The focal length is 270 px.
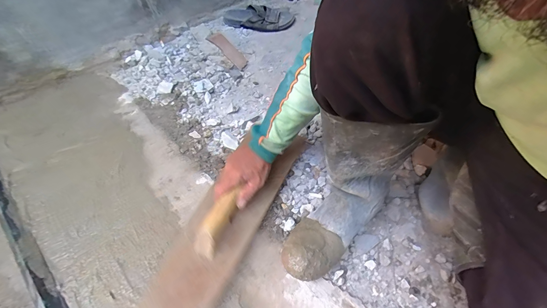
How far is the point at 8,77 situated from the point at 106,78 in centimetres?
24.0

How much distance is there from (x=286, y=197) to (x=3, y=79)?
0.867 metres

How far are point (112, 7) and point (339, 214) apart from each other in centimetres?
92.8

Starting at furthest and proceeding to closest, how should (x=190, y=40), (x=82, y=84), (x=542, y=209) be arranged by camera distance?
(x=190, y=40)
(x=82, y=84)
(x=542, y=209)

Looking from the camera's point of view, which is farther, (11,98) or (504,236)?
(11,98)

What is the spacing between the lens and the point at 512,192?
1.167 feet

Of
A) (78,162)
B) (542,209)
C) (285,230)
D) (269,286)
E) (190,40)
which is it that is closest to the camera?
(542,209)

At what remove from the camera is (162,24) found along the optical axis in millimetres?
993

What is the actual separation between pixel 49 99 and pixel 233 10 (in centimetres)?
71.1

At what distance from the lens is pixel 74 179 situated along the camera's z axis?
0.656m

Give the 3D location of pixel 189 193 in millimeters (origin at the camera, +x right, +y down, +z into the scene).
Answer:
(-194, 92, 626)

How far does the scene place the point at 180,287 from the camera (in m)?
0.470

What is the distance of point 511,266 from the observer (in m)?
0.331

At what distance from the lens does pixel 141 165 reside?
673mm

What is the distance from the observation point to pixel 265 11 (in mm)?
1069

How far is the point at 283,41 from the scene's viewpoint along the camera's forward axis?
104.2 centimetres

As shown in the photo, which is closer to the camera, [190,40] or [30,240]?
[30,240]

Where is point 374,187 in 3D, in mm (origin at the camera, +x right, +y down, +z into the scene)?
(187, 62, 502)

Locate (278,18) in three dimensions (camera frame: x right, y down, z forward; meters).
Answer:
(0.020, -0.545, 1.086)

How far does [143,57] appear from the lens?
919 mm

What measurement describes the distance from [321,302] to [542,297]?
0.995ft

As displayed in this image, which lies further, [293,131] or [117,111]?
[117,111]

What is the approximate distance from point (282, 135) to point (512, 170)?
350 mm
